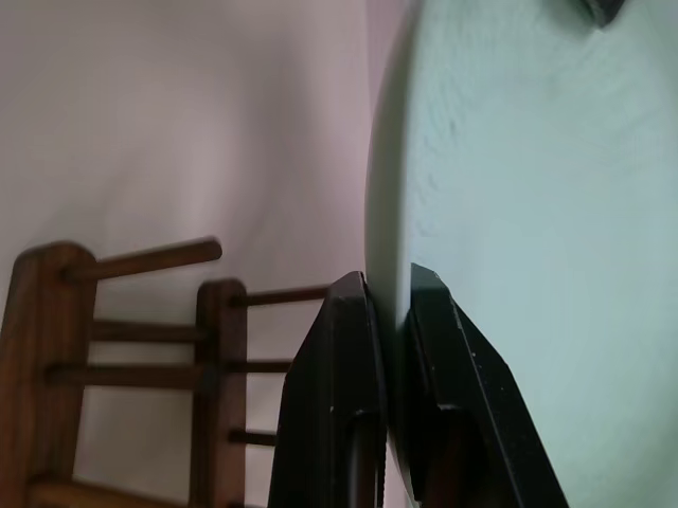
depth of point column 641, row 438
It's about 155 mm away.
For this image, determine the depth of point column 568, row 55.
I'd estimate 135 mm.
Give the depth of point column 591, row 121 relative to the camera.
Maybe 147 mm.
